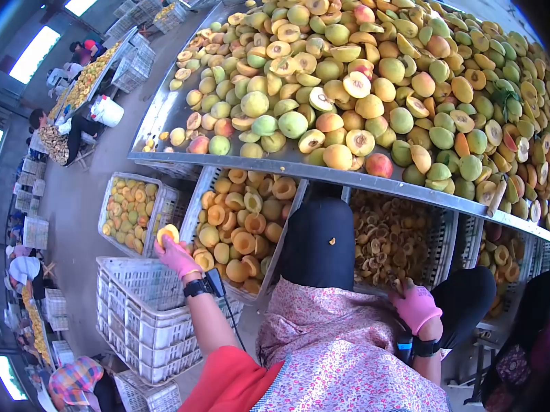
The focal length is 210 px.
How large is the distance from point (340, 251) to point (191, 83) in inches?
30.60

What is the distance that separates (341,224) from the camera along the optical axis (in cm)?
38.9

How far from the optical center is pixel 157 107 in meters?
0.667

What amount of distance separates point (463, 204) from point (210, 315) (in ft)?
1.874

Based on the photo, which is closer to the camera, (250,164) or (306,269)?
(306,269)

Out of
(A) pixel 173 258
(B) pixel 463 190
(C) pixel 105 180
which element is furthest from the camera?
(C) pixel 105 180

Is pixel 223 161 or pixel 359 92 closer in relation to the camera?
pixel 359 92

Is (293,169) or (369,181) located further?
(293,169)

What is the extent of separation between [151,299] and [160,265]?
0.165m

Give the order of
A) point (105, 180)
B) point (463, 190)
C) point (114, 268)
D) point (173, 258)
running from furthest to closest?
1. point (105, 180)
2. point (114, 268)
3. point (173, 258)
4. point (463, 190)

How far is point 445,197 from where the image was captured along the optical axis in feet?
1.020

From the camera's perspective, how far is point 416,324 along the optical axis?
284mm

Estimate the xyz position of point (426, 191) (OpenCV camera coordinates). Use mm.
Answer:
(289, -30, 328)

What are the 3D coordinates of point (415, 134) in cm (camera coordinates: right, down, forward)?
(31.2, -16.0, 37.4)

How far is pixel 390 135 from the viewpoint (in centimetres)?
39.4

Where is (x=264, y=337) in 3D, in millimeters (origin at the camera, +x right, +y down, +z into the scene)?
(-23, 333, 460)

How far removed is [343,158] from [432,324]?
0.376 m

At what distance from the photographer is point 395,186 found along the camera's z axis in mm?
349

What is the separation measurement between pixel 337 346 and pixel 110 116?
7.329 ft

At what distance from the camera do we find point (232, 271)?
61.5 centimetres

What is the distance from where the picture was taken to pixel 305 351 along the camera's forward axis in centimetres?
26.4

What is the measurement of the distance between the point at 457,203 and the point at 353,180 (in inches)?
9.14

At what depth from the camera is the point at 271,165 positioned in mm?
433
